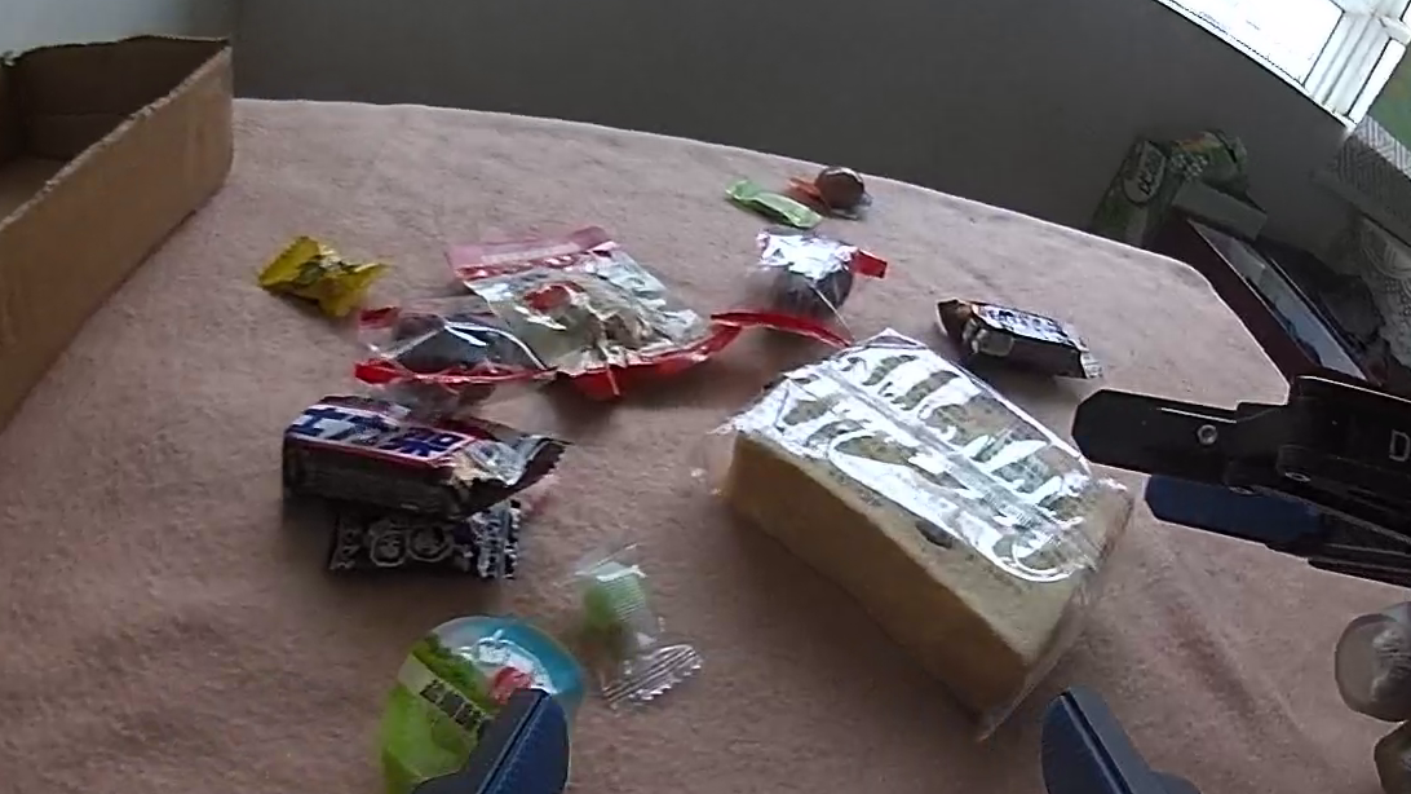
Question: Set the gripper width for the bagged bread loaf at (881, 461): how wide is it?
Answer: Close to 10.8 centimetres.

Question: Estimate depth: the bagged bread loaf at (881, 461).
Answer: Estimated at 21.6 centimetres.

